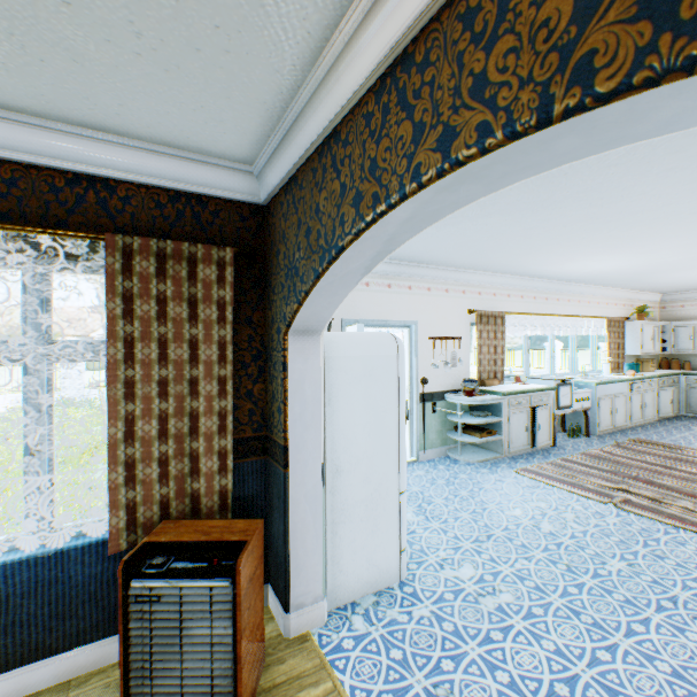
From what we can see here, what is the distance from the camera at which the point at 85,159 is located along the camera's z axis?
2.18 meters

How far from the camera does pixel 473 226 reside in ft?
13.0

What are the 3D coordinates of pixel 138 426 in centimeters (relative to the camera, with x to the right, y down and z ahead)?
(-129, 48, 229)

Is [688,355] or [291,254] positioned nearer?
[291,254]

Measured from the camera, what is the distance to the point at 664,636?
2.42 m

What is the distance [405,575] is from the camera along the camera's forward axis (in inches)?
122

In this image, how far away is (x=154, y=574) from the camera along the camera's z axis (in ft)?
6.14

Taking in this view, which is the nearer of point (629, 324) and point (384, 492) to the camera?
point (384, 492)

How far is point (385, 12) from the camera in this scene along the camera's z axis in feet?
4.10

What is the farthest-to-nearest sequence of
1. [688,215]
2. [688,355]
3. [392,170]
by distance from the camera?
[688,355]
[688,215]
[392,170]

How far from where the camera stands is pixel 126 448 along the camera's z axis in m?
2.27

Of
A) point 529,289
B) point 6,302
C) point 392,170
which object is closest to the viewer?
point 392,170

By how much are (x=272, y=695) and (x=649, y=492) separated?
4.78 m

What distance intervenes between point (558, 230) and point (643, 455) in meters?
4.50

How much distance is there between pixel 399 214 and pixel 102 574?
2.70 m

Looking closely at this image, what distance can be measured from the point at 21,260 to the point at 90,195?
21.2 inches

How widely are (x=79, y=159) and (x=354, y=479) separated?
2738 mm

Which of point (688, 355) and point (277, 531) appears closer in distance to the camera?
point (277, 531)

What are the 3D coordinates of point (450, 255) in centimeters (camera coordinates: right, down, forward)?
(149, -135, 528)

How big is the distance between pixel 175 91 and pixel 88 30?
39cm

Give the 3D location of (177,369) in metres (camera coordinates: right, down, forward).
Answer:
(-1.10, 0.13, 2.39)

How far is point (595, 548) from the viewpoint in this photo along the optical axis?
3.45 m

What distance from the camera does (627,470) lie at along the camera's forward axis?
5.40 metres
